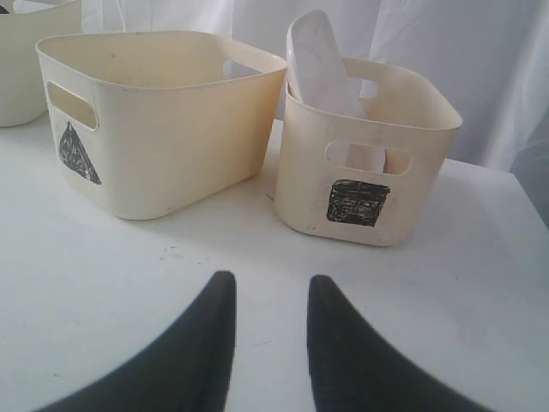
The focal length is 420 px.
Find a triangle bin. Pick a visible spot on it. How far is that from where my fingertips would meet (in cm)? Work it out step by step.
Where the fingertips would meet: pixel (278, 309), depth ≈ 12.0 cm
Triangle bin: pixel (155, 120), depth ≈ 37.4 cm
Ahead = object depth − fingertip depth = 37.4 − 12.0 = 25.4 cm
Right of the fingertips ≈ -10.5 cm
Down from the fingertips ≈ -9.5 cm
Total distance = √(ahead² + right² + down²) = √(25.4² + (-10.5)² + (-9.5)²) = 29.1 cm
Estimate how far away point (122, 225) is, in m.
0.436
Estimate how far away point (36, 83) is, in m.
0.585
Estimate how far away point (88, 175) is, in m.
0.428
